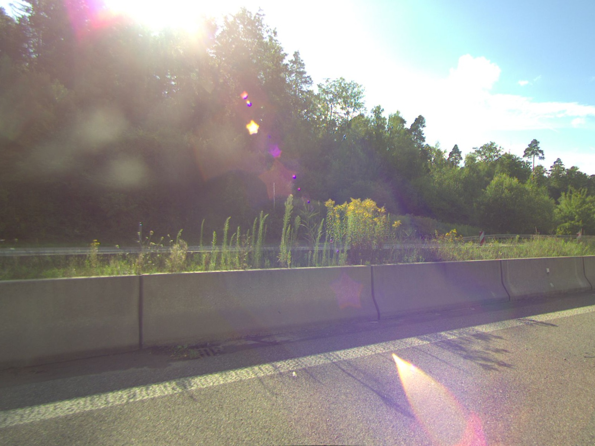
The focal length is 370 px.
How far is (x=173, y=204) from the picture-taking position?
2622 centimetres

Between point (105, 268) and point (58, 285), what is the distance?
1.94ft

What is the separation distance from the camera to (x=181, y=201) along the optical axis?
1062 inches

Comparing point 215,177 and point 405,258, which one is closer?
point 405,258

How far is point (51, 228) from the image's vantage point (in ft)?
74.4

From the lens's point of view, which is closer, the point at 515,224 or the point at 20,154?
the point at 20,154

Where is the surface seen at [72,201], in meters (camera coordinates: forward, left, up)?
(23.72, 13.85, 1.26)

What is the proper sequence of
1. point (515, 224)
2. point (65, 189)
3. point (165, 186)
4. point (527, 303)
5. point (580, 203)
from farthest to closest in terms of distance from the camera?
1. point (580, 203)
2. point (515, 224)
3. point (165, 186)
4. point (65, 189)
5. point (527, 303)

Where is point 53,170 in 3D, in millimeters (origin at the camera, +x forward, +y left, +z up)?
(23133, 14593, 3043)

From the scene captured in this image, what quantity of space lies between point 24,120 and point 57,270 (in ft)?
76.8

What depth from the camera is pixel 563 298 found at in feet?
24.1

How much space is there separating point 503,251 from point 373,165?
45.7 m

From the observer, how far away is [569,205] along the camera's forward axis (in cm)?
5284

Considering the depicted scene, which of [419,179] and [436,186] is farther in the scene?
[436,186]

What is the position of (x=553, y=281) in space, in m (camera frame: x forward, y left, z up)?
(8.41, -6.19, -1.37)

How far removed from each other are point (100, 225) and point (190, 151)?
770 centimetres

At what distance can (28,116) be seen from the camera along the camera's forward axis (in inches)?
883

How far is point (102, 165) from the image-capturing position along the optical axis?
978 inches

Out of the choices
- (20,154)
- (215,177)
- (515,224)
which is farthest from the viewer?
(515,224)

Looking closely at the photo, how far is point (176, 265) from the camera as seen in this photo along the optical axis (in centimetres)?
516

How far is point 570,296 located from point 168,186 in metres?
25.1

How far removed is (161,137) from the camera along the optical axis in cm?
2813

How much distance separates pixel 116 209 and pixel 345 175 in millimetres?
30160
